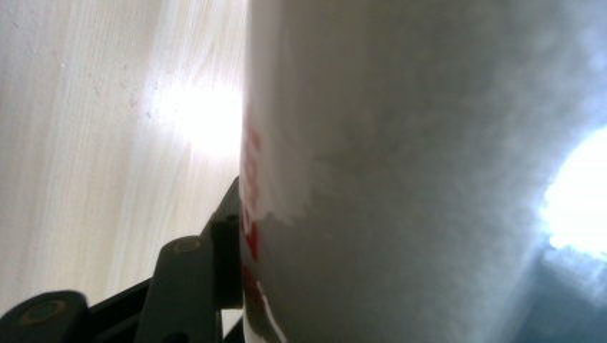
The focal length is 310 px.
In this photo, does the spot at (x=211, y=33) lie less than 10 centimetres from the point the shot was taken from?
No.
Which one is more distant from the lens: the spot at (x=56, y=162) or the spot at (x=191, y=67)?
The spot at (x=191, y=67).
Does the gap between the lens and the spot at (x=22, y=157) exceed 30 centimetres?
No.
